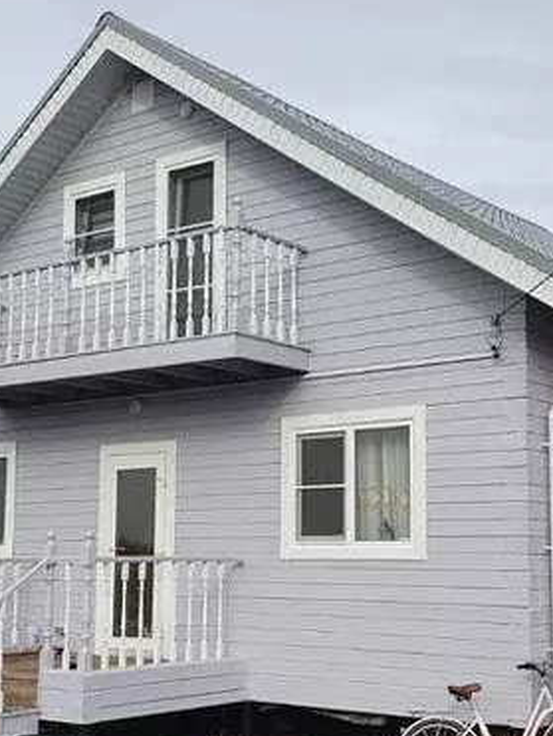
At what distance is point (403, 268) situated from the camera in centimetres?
1031

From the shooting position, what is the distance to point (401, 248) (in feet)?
34.0

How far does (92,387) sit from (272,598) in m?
2.90

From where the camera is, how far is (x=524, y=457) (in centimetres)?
936

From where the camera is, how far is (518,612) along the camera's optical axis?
9168mm

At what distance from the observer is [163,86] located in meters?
12.4

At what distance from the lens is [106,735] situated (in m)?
11.2

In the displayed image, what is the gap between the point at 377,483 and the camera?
403 inches

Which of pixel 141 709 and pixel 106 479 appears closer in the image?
pixel 141 709

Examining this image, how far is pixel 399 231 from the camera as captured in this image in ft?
34.0

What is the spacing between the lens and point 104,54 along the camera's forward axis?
40.0 ft

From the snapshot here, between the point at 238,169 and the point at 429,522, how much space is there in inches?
166

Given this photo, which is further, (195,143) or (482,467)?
(195,143)

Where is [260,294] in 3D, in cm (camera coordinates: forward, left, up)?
(1089, 15, 69)

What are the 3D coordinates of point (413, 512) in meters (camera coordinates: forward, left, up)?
(9.86, -1.20, -1.26)

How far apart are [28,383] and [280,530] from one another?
2958mm

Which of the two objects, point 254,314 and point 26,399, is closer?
point 254,314

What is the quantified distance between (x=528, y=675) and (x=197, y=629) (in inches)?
132

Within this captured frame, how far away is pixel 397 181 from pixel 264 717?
17.5 ft

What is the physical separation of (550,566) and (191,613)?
3348 mm

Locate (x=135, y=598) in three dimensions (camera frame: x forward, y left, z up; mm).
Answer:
(11725, 1459, -2383)
